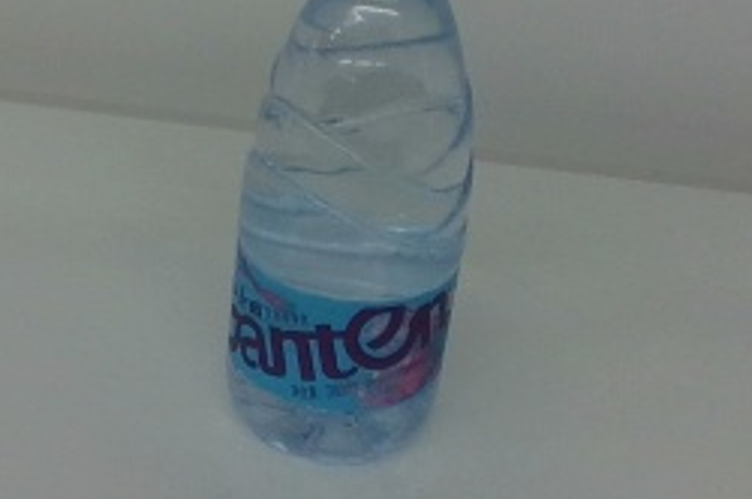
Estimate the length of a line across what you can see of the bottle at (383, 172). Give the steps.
Actual span ~ 5.9 cm
Endpoints: (249, 157), (470, 183)
Span in pixels = sqrt((470 - 249)**2 + (183 - 157)**2) = 223 px
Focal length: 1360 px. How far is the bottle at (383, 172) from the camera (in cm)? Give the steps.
Depth = focal length * actual span / span in pixels = 1360 * 5.9 / 223 = 36.0 cm
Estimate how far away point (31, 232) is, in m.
0.502
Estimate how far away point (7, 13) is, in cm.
63.8
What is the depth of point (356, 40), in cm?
33.7
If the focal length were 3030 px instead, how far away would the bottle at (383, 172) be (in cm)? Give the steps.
Depth = focal length * actual span / span in pixels = 3030 * 5.9 / 223 = 80.2 cm
